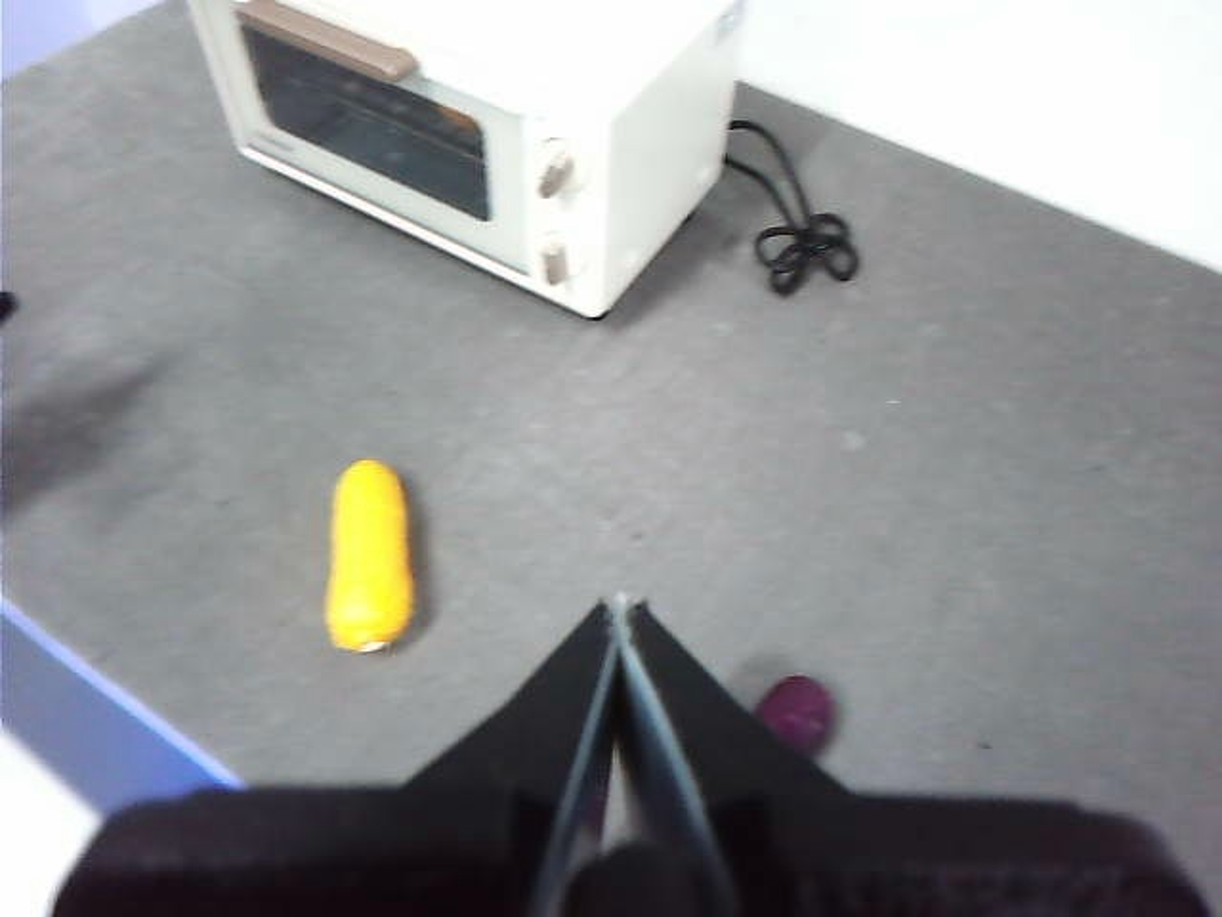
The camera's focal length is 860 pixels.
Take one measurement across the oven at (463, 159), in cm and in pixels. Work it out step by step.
Real size: about 40.7 cm
Opposite edges: (249, 159), (728, 159)
Size in pixels = 728 - 249 = 479 px
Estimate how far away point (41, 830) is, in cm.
45.4
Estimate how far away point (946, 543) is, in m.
0.59
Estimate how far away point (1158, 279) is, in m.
0.77
